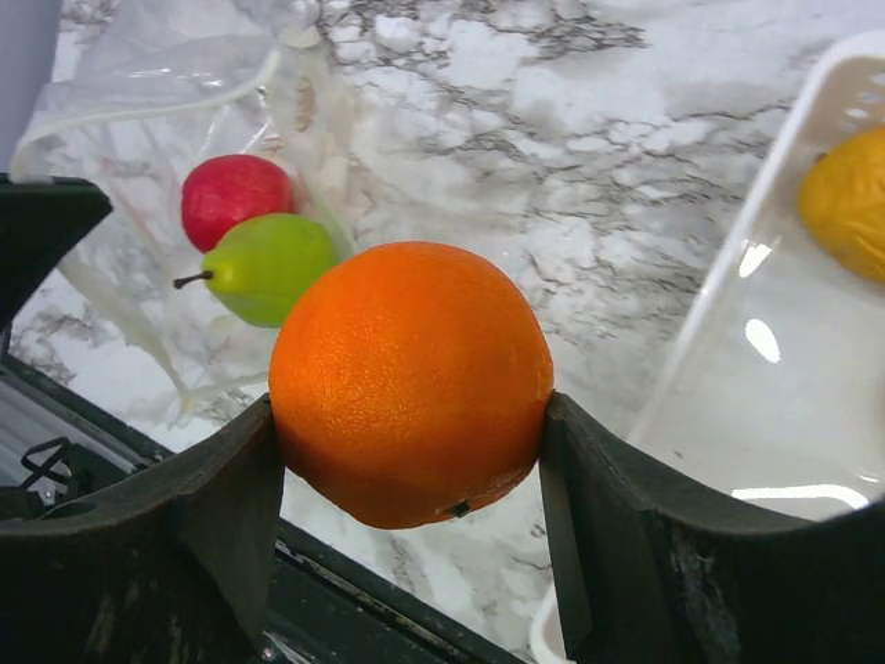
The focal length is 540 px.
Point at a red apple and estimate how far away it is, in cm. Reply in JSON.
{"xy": [228, 190], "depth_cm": 33.9}
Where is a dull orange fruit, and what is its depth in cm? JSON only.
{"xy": [412, 365], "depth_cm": 11.3}
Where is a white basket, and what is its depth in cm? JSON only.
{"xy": [766, 407], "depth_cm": 28.1}
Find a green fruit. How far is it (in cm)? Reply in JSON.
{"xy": [268, 259], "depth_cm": 29.0}
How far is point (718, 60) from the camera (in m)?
0.288
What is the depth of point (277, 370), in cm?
12.4
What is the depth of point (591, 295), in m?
0.319
